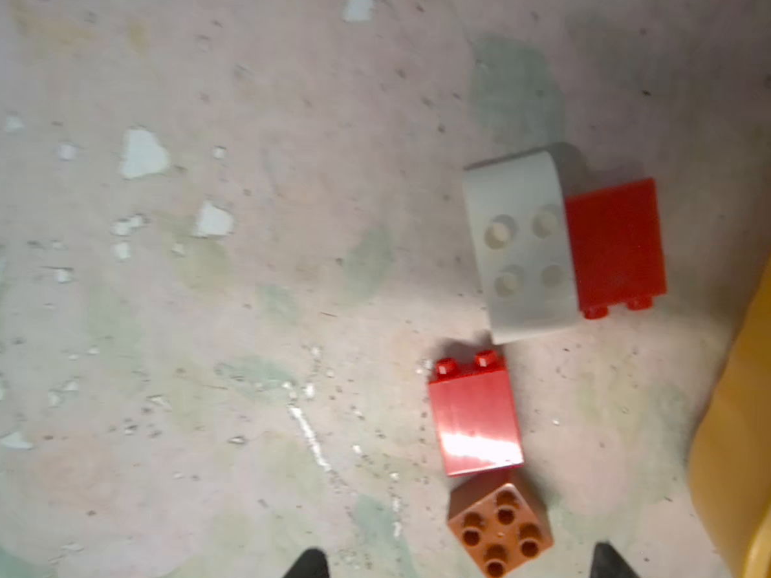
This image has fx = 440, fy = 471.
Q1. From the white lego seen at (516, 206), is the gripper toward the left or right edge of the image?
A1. Left

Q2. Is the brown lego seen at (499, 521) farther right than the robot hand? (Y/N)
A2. Y

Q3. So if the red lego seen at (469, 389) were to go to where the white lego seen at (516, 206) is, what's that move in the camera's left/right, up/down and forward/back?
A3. 0.015 m to the right, 0.060 m up, 0.018 m back

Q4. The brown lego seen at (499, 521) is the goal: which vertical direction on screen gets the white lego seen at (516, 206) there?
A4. Down

